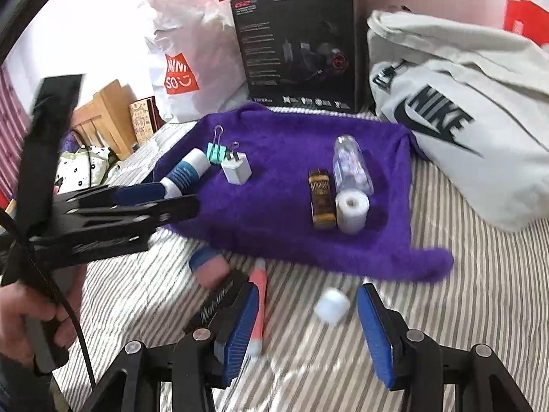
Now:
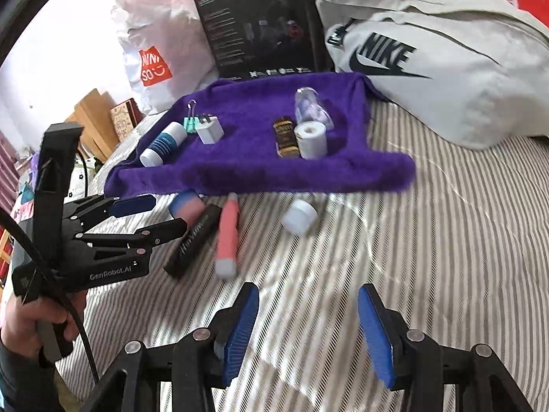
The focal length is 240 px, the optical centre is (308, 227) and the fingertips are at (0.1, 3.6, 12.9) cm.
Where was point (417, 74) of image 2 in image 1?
[469, 147]
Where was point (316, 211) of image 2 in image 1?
[349, 300]
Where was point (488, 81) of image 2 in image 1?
[542, 177]
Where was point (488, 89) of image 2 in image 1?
[539, 184]
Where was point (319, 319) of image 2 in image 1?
[341, 408]
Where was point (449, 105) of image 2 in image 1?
[495, 190]
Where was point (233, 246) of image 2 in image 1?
[260, 322]
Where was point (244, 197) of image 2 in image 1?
[273, 264]
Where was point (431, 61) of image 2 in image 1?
[488, 138]
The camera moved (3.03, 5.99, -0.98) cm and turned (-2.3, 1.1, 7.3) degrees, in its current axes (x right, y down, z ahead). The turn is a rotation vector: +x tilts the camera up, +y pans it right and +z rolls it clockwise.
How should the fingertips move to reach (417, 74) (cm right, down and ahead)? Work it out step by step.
Same point in image 1: (469, 147)
Lens distortion: too large to triangulate
Depth ~ 21.1 cm
Right of the camera ~ 12.3 cm
Down from the camera ~ -17.3 cm
Offset = (right, down, depth) - fingertips = (12.3, -17.3, 21.1) - (0.1, 3.6, 12.9) = (12.2, -20.9, 8.2) cm
Would the fingertips close on that exact spot? no
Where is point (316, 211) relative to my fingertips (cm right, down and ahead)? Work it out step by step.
Same point in image 1: (349, 300)
Lens distortion: small
Without the rotation = (349, 300) rotated by (2.3, -1.1, -7.3) degrees = (352, 284)
Disparity in y = 284 - 211 = 73 px
Pixels from centre = 284 - 227 = 57 px
Depth = (focal length * move down - pixels from centre * move ahead) / disparity = (240 * 5.99 - 57 * (-0.98)) / 73 = (1437.6 - (-55.86)) / 73 = 1493.46 / 73 = 20.5 cm
Right of the camera = (x - centre x) * depth / focal length = (316 - 308) * 20.5 / 240 = 0.7 cm
Down from the camera = (y - centre y) * depth / focal length = (211 - 227) * 20.5 / 240 = -1.4 cm
Offset = (right, down, depth) - fingertips = (0.7, -1.4, 20.5) - (0.1, 3.6, 12.9) = (0.6, -5.0, 7.6) cm
Would the fingertips close on that exact spot? no
